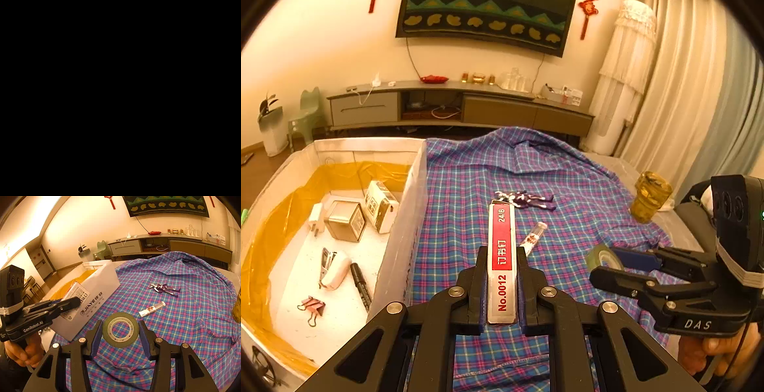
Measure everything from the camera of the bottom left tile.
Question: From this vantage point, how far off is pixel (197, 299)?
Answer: That's 22.5 cm.

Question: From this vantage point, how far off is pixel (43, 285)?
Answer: That's 312.5 cm.

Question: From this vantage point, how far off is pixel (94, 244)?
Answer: That's 202.2 cm.

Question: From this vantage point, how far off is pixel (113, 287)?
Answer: That's 35.9 cm.

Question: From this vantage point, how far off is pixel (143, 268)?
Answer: That's 43.6 cm.

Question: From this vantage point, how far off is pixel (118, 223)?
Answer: That's 141.6 cm.

